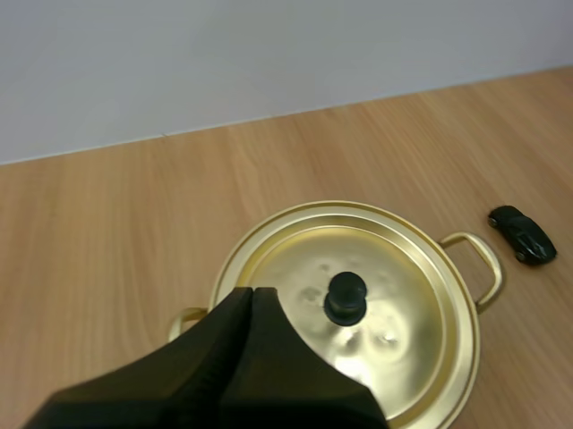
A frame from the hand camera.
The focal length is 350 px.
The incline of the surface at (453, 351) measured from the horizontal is 29 degrees.
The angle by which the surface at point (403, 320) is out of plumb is 82 degrees.
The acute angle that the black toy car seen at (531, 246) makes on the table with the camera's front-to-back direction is 21 degrees.
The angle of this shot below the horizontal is 54 degrees.
